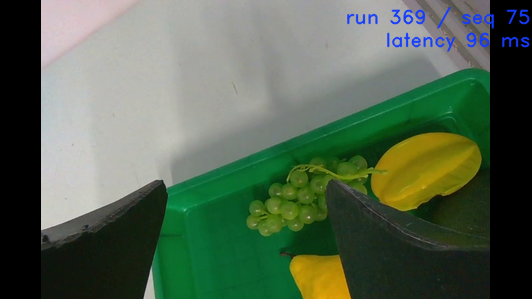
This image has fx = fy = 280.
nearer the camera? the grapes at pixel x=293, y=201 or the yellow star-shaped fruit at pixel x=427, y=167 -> Between the grapes at pixel x=293, y=201 and the yellow star-shaped fruit at pixel x=427, y=167, the lens is nearest to the yellow star-shaped fruit.
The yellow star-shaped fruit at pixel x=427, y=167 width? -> The span of the yellow star-shaped fruit at pixel x=427, y=167 from edge to edge is 5.6 centimeters.
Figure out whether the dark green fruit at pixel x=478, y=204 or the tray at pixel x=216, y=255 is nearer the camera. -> Comparing the tray at pixel x=216, y=255 and the dark green fruit at pixel x=478, y=204, the smaller distance from the camera belongs to the dark green fruit.
